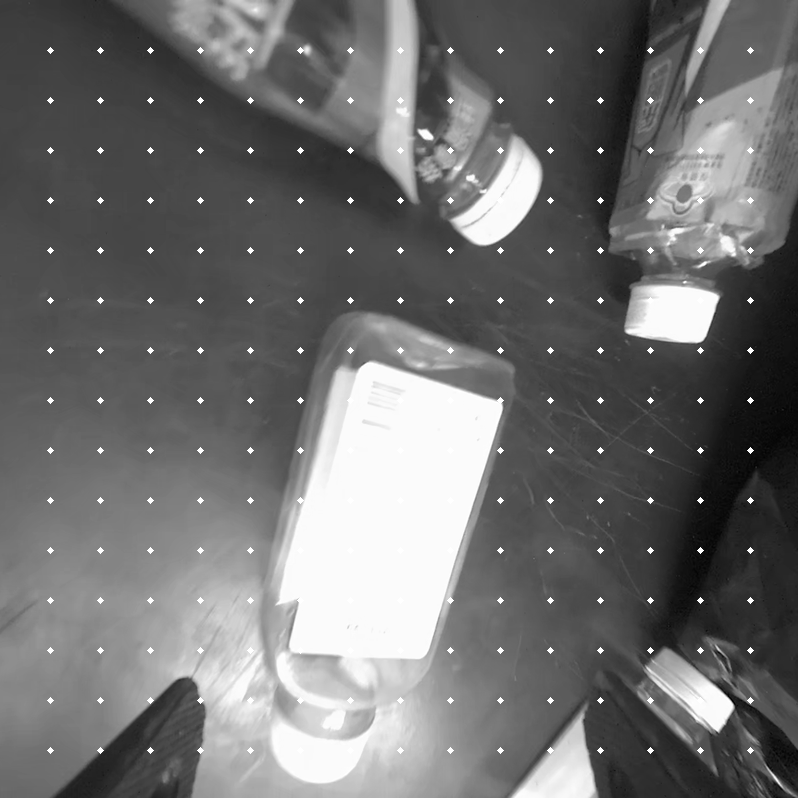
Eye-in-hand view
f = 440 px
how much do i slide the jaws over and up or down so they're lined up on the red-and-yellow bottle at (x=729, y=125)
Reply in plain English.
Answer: 113 mm right and 106 mm up to line up with the red-and-yellow bottle at (x=729, y=125).
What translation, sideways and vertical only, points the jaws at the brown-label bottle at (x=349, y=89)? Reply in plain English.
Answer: About 9 mm left and 110 mm up.
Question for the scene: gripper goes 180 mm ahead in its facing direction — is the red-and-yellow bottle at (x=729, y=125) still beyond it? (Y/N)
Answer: N
